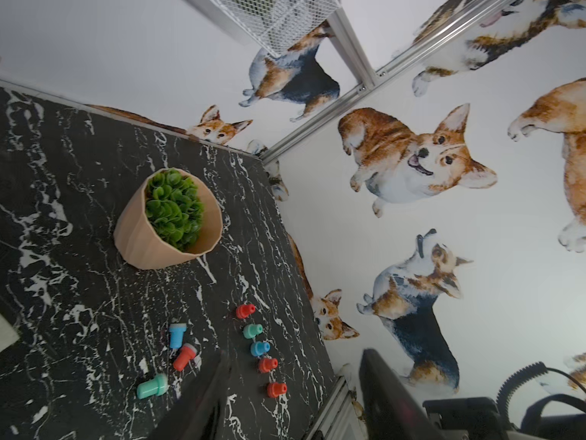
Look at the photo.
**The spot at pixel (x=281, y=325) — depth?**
66 centimeters

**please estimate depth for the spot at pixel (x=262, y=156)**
92 centimeters

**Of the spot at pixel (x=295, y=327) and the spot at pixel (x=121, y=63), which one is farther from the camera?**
the spot at pixel (x=295, y=327)

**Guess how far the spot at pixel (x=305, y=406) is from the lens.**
63 centimeters

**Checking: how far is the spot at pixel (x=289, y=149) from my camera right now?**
90 centimeters

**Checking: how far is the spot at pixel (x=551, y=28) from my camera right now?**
55 centimeters

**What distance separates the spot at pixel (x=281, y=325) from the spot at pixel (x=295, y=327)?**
6 centimeters

